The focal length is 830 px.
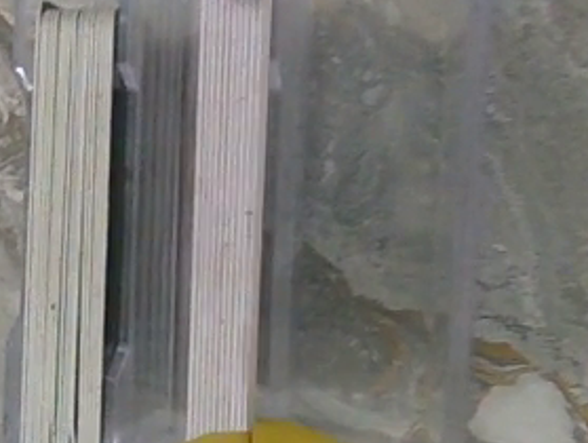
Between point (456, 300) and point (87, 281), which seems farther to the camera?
point (456, 300)

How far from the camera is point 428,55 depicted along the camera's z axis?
16.8 centimetres

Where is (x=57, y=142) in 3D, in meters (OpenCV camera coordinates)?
(-0.042, -0.014, 0.143)

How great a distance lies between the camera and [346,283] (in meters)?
0.181

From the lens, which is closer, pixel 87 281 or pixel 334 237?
pixel 87 281

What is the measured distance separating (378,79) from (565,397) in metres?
0.072

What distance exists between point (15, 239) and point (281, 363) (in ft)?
0.288

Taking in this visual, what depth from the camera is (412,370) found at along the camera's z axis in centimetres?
17.6

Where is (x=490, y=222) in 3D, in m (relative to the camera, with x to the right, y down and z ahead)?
(0.038, 0.000, 0.165)

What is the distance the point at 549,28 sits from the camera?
15.7 cm

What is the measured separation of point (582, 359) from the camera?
0.524 ft

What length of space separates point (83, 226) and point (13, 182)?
0.310 feet

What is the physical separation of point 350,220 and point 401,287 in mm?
18

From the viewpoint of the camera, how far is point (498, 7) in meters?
0.161

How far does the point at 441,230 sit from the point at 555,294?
0.081ft

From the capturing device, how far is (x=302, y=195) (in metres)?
0.185

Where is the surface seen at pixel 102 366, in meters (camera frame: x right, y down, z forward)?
(-0.034, 0.025, 0.145)

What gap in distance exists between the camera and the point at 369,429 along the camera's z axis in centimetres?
18.2

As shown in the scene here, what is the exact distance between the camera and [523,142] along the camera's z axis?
0.529 ft

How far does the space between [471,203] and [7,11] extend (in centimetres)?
13.9
